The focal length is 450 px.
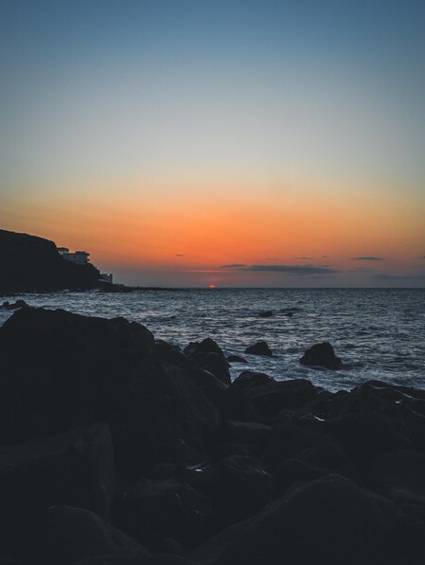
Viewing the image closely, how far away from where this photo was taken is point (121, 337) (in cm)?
752

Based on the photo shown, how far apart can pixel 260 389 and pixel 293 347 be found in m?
14.6

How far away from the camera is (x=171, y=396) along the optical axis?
702 cm

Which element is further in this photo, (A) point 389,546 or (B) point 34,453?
(B) point 34,453

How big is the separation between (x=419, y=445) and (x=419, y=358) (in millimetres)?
15010

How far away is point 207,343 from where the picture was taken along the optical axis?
17.8 meters

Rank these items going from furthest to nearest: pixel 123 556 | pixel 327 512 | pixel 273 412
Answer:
1. pixel 273 412
2. pixel 327 512
3. pixel 123 556

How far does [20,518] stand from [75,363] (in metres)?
2.77

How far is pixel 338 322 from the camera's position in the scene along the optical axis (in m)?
42.4

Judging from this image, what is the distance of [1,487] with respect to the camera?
4.40 m

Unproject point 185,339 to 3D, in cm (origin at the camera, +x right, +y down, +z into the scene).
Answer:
(-169, 365, 2844)

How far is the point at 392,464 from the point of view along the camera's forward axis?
19.9 feet

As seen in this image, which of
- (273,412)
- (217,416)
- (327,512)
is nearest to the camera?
(327,512)

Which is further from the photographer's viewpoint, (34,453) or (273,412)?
(273,412)

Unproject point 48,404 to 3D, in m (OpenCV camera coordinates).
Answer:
(-2.39, 1.80, 6.55)

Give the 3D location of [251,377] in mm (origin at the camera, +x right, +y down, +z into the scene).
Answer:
(1143, 2798, 13098)

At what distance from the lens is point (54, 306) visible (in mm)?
56548

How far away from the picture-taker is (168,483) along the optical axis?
5.14 metres

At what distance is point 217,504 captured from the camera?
492 cm

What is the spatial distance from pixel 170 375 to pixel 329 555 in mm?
4332

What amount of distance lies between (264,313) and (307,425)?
43245mm

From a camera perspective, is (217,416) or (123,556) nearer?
(123,556)

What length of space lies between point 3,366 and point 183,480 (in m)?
3.30
